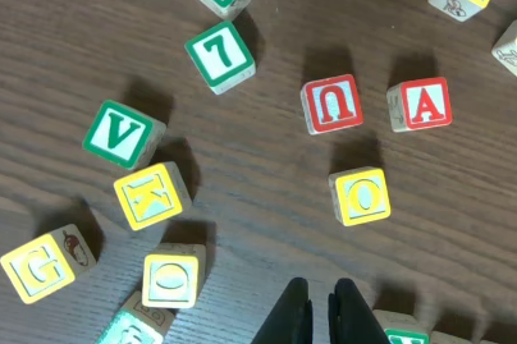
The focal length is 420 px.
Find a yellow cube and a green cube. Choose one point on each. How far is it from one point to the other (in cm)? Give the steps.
Yellow cube: at (358, 188), depth ≈ 24.6 cm
Green cube: at (216, 47), depth ≈ 23.6 cm
Difference in the image plane ≈ 11.5 cm
Depth difference = 24.6 - 23.6 = 1.0 cm
Total distance = √(difference in the image plane² + depth difference²) = √(11.5² + 1.0²) = 11.5 cm
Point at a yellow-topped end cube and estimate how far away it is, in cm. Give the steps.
Location: (174, 262)
Opposite edges: (143, 276), (202, 276)
Apparent size = 202 - 143 = 59 px
Real size ≈ 3.2 cm
Depth = focal length × real size / apparent size = 420 × 3.2 / 59 = 22.8 cm
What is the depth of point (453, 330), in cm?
28.7
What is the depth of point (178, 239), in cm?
26.4
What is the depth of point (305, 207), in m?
0.273
